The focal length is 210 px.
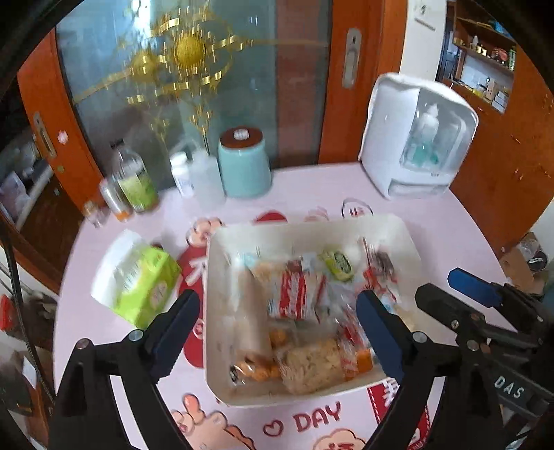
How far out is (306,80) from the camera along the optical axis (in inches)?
15.59

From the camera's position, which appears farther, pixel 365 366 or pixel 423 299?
pixel 365 366

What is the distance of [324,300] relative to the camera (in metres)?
0.290

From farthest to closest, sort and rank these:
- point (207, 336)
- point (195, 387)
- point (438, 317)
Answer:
point (195, 387) > point (207, 336) > point (438, 317)

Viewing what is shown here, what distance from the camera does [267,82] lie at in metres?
0.387

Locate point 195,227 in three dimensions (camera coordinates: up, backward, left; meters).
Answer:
(0.016, -0.427, 0.169)

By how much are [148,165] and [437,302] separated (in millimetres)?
614

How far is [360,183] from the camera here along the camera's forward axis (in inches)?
20.18

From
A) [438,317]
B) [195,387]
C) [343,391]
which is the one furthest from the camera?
[195,387]

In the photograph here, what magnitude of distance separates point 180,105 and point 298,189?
0.342 m

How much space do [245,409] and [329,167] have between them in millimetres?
574

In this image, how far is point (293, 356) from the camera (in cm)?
21.7

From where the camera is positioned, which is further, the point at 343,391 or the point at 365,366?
the point at 365,366

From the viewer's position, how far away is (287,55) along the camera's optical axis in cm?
33.9

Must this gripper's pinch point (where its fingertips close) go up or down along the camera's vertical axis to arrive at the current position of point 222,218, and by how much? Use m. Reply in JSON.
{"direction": "up", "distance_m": 0.070}

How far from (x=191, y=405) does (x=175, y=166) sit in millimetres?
456

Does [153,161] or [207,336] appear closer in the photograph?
[207,336]

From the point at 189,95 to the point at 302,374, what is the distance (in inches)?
20.99

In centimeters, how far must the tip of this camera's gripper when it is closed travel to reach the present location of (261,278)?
18.5

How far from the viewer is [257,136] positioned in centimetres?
39.6

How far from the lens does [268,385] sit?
22.2 centimetres

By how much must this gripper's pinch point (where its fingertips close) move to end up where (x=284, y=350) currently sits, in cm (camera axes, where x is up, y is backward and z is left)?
(-10.1, -9.4, -1.1)

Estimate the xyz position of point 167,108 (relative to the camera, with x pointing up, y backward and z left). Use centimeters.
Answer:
(28.4, -37.4, 24.4)

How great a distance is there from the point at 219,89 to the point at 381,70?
0.382 meters

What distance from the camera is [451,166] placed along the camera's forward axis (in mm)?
381

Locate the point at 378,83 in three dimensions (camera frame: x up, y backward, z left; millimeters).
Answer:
(332, -341, -226)

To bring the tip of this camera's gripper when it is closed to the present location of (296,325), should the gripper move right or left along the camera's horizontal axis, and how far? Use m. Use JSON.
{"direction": "right", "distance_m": 0.029}
